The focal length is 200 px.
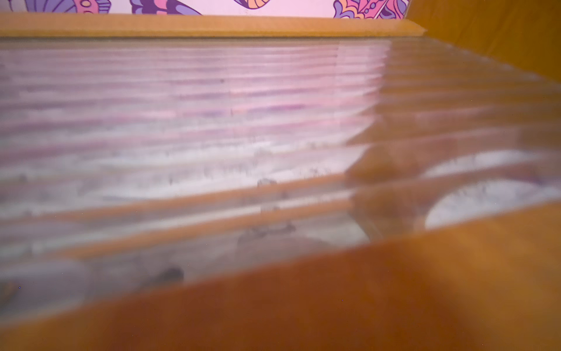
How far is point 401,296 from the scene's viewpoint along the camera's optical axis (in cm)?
7.6

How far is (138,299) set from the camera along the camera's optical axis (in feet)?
0.26

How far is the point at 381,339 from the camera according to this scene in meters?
0.07

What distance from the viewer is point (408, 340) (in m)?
0.07

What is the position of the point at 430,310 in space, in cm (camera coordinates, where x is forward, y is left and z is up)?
(8.1, -6.4, -5.3)

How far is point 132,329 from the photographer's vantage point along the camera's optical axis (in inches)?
2.62

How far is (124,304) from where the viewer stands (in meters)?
0.08

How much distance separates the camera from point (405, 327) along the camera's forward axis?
7.1 centimetres

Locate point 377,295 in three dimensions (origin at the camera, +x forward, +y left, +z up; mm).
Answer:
(85, -44, -49)

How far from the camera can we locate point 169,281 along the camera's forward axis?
83 millimetres

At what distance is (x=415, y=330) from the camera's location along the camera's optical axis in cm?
6.9

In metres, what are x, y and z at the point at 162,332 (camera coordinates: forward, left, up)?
(0.070, 0.040, -0.053)
